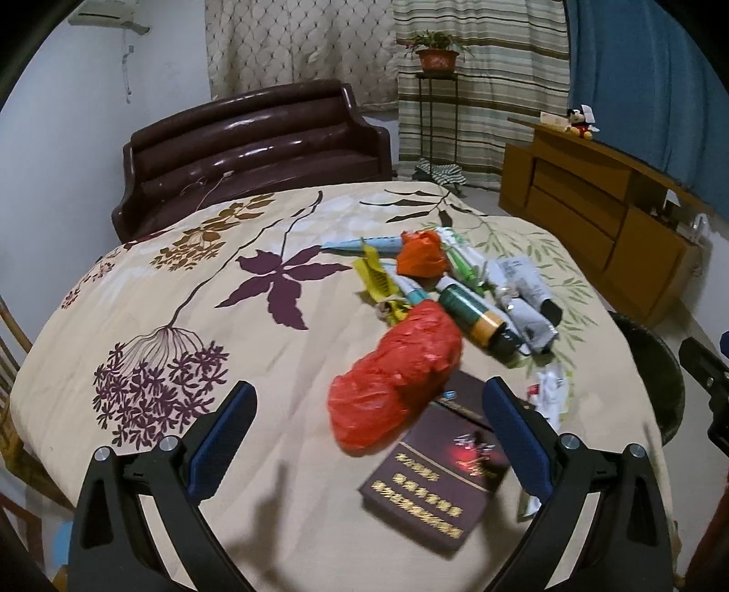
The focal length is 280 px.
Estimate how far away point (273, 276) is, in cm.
26.4
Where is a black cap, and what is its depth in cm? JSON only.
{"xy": [505, 343], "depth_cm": 17.2}
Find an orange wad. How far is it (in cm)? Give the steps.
Location: (421, 257)
Opposite edges: (395, 259), (444, 252)
Size in the image = √((444 - 395)² + (259 - 252)²) = 49 px
True size ≈ 4.3 cm
Distance from the camera = focal length × true size / size in the image = 280 × 4.3 / 49 = 24.6 cm
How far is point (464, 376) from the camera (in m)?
0.147
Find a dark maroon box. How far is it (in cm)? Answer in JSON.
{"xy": [437, 478], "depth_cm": 10.7}
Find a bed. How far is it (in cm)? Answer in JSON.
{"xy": [192, 292], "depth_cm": 25.6}
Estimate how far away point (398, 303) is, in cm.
21.1
